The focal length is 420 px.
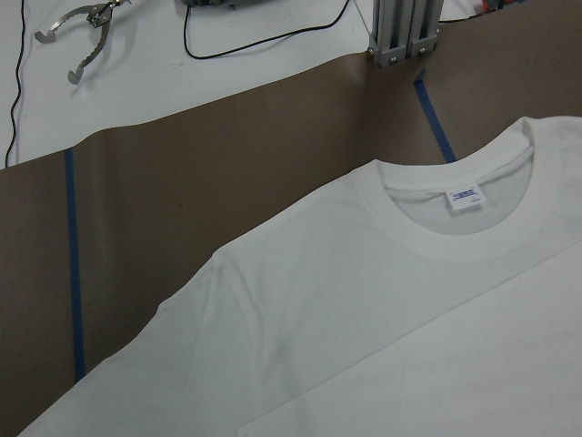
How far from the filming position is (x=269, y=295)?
394 millimetres

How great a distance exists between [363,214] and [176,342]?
21.4 cm

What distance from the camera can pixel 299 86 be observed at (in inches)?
18.61

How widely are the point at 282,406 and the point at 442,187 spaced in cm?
25.0

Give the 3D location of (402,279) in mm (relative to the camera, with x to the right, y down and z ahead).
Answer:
(100, 57, 381)

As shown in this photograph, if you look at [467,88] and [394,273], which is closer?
[394,273]

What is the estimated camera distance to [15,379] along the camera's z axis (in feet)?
1.323

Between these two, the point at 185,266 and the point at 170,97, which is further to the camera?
the point at 170,97

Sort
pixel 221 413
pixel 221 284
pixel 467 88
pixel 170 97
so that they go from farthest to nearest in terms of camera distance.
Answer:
pixel 170 97
pixel 467 88
pixel 221 284
pixel 221 413

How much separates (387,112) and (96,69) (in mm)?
488

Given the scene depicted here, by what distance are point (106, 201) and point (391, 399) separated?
1.136 ft

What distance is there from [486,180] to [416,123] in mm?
90

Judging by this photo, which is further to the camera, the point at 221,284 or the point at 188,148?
the point at 188,148

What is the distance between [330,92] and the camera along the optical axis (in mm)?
464

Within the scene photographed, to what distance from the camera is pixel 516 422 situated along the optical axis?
32.8 centimetres

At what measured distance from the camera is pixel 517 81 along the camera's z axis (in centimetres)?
43.5

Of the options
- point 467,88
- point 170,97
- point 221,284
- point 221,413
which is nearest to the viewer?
point 221,413

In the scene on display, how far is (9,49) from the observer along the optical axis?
2.355 ft

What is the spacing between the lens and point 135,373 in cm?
38.7

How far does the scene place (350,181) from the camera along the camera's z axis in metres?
0.422

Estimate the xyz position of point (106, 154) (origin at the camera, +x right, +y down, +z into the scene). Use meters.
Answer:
(-0.210, -0.071, 0.476)

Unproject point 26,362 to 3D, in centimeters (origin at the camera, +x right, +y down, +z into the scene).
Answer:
(-25.8, 14.2, 40.7)

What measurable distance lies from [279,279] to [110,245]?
0.184 metres
